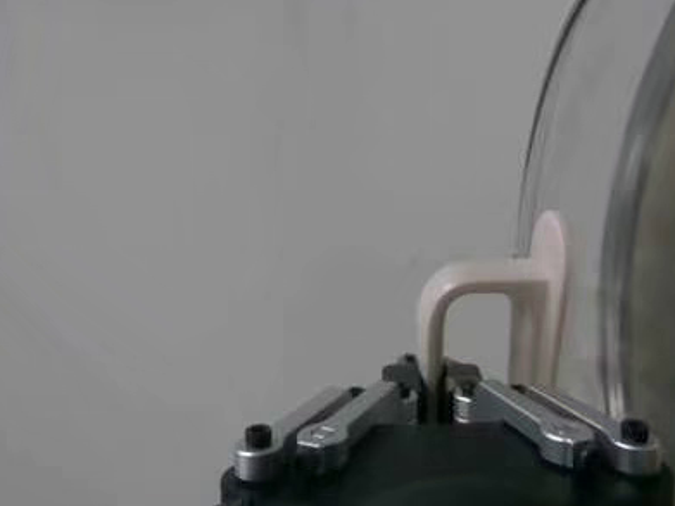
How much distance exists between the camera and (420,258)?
0.551 metres

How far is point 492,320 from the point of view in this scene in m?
0.554

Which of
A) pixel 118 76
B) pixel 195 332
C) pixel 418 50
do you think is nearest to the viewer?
pixel 418 50

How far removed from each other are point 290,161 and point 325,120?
0.051 metres

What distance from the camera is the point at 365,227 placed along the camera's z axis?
1.813 ft

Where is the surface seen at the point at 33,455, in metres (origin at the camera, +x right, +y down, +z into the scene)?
(-0.318, 0.212, 0.635)

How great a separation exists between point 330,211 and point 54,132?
0.275m

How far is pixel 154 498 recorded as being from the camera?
63.4 centimetres

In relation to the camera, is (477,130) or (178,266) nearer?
(477,130)

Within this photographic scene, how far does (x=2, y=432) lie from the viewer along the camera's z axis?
0.636 m

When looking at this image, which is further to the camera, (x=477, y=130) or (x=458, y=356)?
(x=458, y=356)

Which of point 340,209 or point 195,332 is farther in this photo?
point 195,332

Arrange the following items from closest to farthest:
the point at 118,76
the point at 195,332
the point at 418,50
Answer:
1. the point at 418,50
2. the point at 118,76
3. the point at 195,332

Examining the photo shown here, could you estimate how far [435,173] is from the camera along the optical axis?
0.535m

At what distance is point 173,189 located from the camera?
56.7 cm

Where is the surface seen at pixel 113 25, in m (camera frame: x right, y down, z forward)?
(-0.207, -0.211, 0.544)

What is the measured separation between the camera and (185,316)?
590mm

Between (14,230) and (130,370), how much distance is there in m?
0.178

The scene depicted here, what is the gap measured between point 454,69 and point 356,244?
0.188m

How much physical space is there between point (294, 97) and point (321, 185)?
0.086 m

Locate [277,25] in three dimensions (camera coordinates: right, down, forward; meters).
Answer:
(-0.055, -0.210, 0.528)

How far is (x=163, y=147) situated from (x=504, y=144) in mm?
325

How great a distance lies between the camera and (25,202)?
58.6cm
